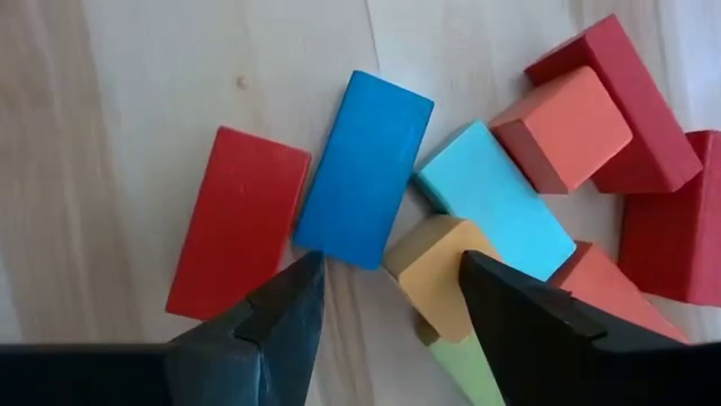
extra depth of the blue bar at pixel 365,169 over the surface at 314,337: 0.020 m.
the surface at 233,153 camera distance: 0.107 m.
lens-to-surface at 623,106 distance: 0.112 m.
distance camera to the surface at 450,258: 0.109 m.
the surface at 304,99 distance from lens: 0.123 m.
